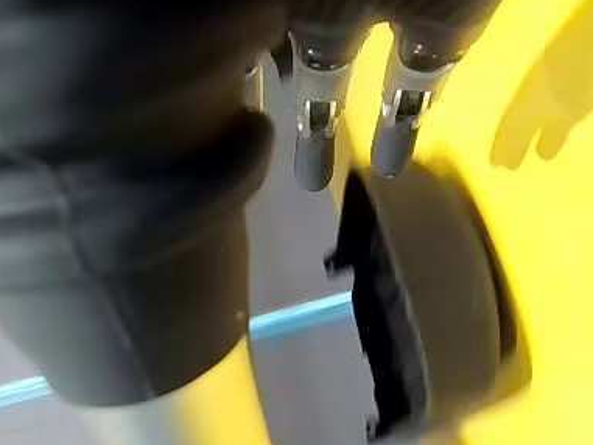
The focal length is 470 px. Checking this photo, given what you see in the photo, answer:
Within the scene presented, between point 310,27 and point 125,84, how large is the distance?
5.8 cm

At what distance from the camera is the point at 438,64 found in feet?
0.42

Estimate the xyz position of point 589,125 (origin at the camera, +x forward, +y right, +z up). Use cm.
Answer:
(20.3, 12.2, 4.0)

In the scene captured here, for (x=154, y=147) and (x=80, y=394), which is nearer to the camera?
(x=154, y=147)

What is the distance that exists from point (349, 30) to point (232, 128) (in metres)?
0.05

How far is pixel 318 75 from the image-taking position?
147 mm

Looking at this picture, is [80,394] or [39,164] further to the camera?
[80,394]

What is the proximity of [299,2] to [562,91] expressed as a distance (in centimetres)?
17.3

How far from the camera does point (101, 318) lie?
0.224 feet

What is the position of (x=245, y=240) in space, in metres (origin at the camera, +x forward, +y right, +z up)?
(0.081, -0.009, -0.003)

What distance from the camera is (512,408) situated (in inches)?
11.86

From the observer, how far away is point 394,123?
6.35 inches

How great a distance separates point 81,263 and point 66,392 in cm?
3.5

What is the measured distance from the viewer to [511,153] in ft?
0.83

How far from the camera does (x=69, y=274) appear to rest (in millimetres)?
62

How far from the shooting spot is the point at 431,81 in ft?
0.46

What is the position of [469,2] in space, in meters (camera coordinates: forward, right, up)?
(0.095, 0.033, 0.042)

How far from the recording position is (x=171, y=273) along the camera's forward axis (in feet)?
0.22

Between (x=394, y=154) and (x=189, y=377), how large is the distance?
11.7cm

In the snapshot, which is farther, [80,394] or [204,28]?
[80,394]
